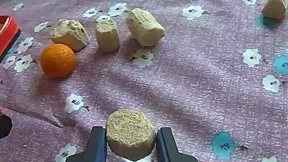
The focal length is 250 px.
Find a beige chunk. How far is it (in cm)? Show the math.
Location: (130, 133)
Opposite edges: (125, 159), (135, 110)
Size in the image = sqrt((135 - 125)^2 + (159 - 110)^2) = 50 px
True size: about 2.5 cm
Depth = focal length * true size / size in the image = 250 * 2.5 / 50 = 12.5 cm
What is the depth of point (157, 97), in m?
0.20
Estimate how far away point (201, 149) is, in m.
0.16
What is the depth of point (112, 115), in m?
0.12
